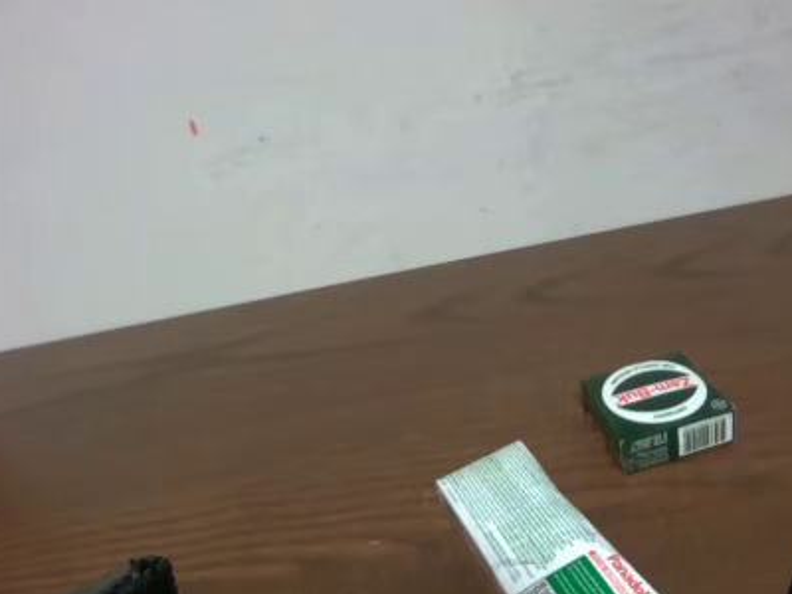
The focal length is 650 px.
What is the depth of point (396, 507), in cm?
35.0
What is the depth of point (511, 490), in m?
0.301
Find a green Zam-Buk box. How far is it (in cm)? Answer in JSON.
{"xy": [664, 412], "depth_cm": 33.4}
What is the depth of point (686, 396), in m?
0.340
